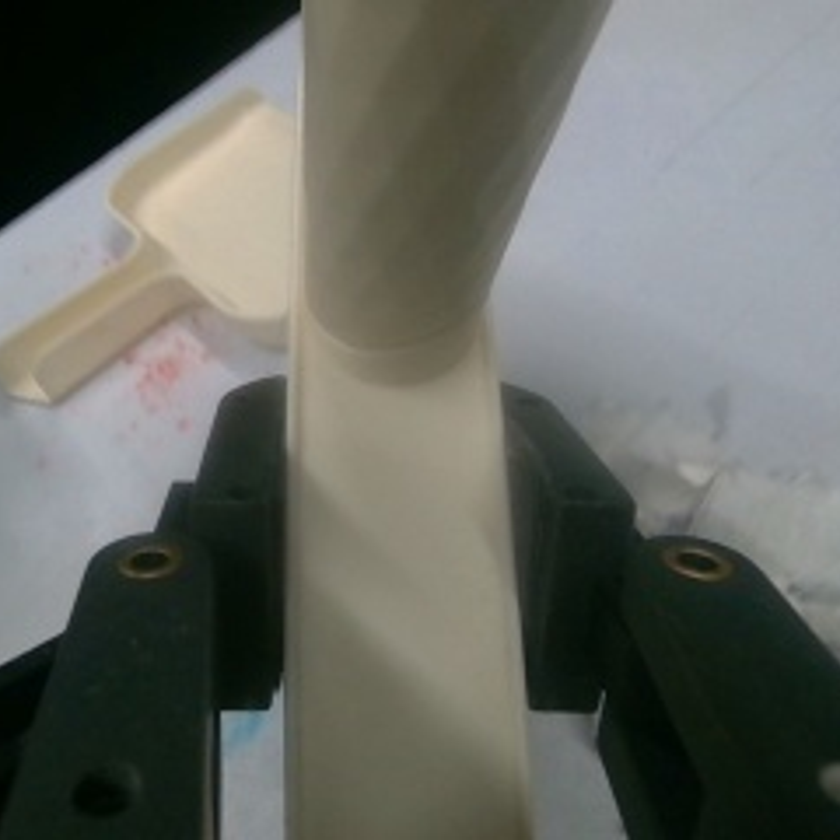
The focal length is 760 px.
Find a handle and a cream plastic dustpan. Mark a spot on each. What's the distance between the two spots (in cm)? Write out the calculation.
Handle: at (92, 323), depth ≈ 29.3 cm
Cream plastic dustpan: at (201, 197), depth ≈ 36.3 cm
Gap across the image ≈ 7.6 cm
Depth gap = 36.3 − 29.3 = 7.0 cm
Distance = √(gap across the image² + depth gap²) = √(7.6² + 7.0²) = 10.3 cm
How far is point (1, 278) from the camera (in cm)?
38.4
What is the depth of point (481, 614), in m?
0.081
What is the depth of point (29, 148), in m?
0.504
